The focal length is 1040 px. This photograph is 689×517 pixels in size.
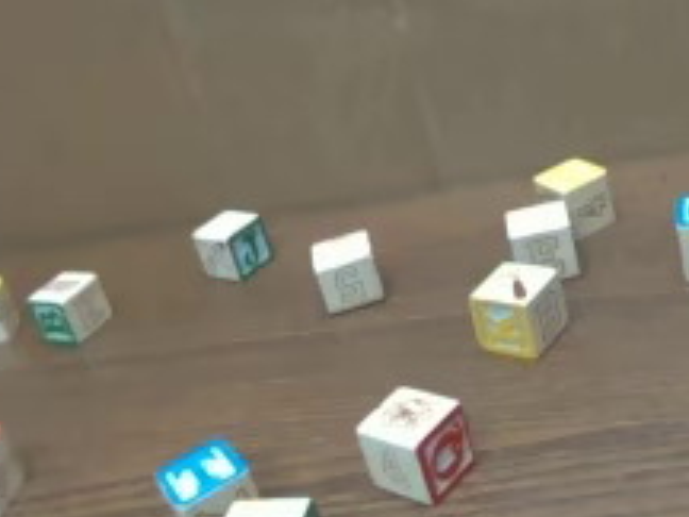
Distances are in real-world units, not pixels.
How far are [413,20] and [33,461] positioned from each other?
1.053 feet

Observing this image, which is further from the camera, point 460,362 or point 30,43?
point 30,43

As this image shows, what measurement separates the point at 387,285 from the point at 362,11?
0.570 ft

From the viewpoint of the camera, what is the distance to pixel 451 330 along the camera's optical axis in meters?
0.497

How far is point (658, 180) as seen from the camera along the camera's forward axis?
0.576m

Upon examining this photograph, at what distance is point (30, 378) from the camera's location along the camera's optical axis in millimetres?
581

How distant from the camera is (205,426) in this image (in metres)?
0.485

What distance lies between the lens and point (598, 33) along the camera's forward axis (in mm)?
585

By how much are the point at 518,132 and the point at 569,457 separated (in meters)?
0.281

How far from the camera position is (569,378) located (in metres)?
0.435

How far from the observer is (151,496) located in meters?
0.449

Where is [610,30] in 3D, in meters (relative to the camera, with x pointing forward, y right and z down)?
(0.581, 0.153, -0.131)

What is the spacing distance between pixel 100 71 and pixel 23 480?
1.001ft

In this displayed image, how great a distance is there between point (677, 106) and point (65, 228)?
44.3 cm

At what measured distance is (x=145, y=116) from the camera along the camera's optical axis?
2.298 feet

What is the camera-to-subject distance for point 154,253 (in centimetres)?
69.1

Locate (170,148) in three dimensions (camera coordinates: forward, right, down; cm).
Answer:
(70.8, -11.7, -7.5)

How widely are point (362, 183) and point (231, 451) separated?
0.302 meters

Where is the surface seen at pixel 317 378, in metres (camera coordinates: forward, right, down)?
(0.494, -0.012, 0.056)
